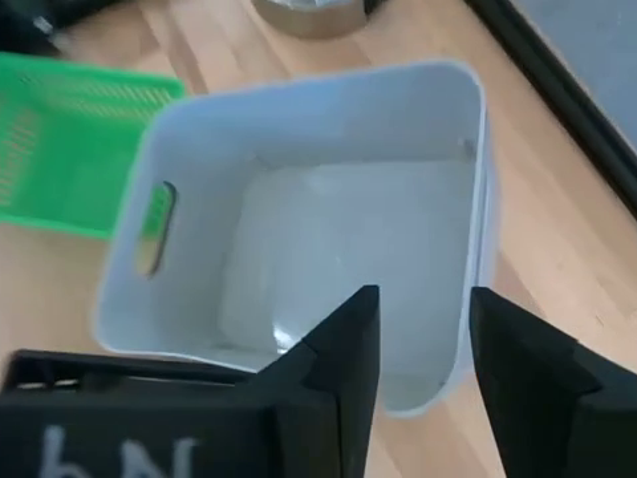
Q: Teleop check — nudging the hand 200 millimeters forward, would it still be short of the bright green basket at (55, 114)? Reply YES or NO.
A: YES
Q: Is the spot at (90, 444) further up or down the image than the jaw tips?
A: down
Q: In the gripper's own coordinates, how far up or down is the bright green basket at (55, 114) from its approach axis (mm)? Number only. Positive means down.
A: -29
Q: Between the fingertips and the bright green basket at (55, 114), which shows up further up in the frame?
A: the bright green basket at (55, 114)
